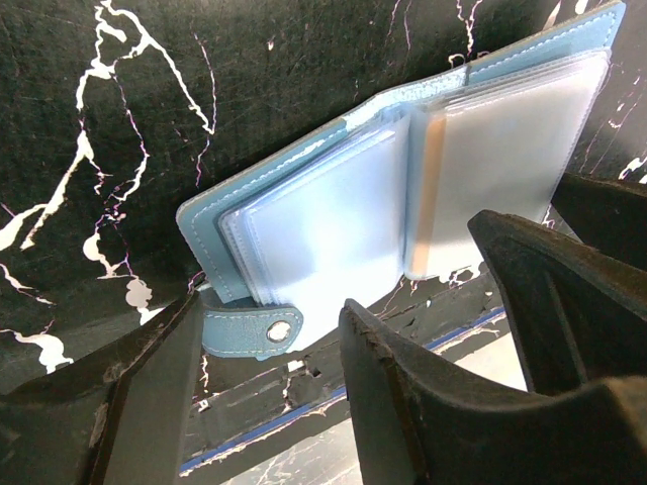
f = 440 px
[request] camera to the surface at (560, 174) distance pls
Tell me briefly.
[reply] 183 mm from the camera.
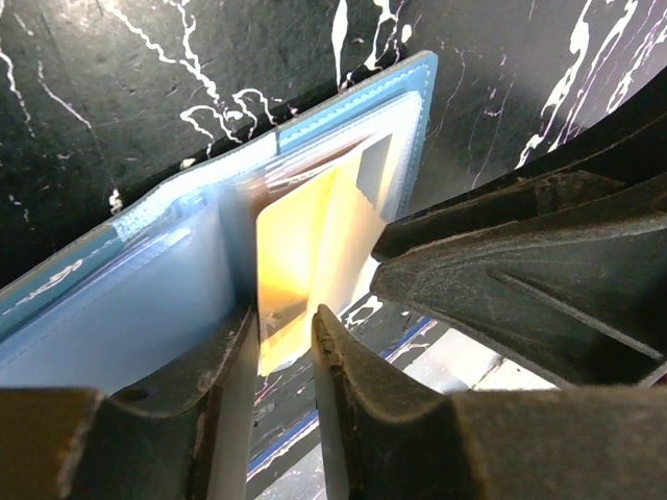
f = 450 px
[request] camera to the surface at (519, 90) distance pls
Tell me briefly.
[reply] 201 mm from the camera.
